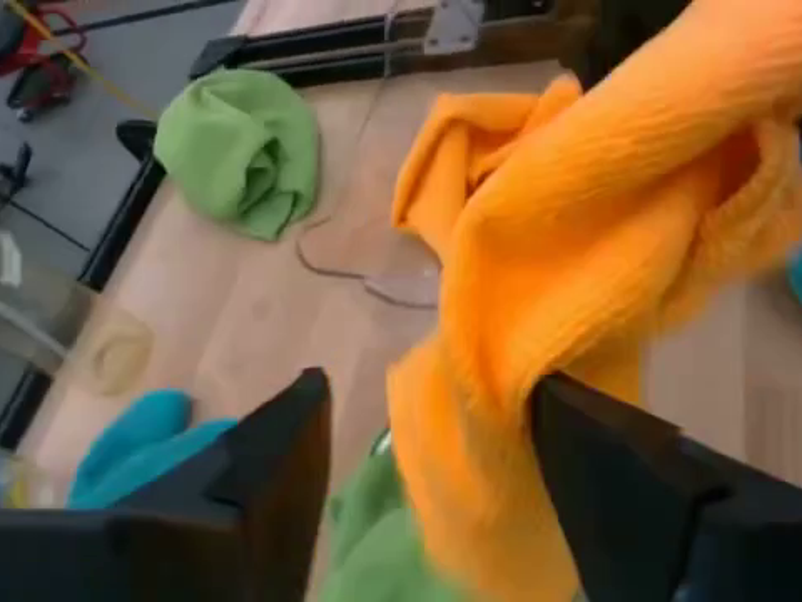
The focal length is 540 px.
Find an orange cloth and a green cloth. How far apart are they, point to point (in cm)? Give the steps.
Orange cloth: pixel (598, 201), depth ≈ 9.9 cm
Green cloth: pixel (239, 131), depth ≈ 47.8 cm
Difference in the image plane ≈ 21.1 cm
Depth difference = 47.8 - 9.9 = 37.9 cm
Total distance = sqrt(difference in the image plane^2 + depth difference^2) = sqrt(21.1^2 + 37.9^2) = 43.4 cm
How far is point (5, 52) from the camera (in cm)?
275.6
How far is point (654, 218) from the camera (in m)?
0.099
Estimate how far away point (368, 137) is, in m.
0.512
